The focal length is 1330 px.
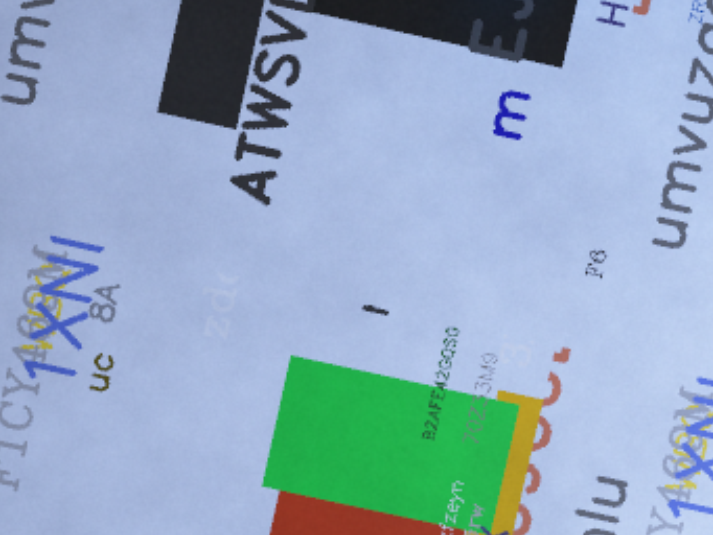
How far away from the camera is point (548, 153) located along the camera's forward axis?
50.7cm

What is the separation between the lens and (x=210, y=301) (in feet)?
1.67

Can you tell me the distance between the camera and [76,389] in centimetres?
50.9

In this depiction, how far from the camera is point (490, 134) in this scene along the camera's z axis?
0.51m

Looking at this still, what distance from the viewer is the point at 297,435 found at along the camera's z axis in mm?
514
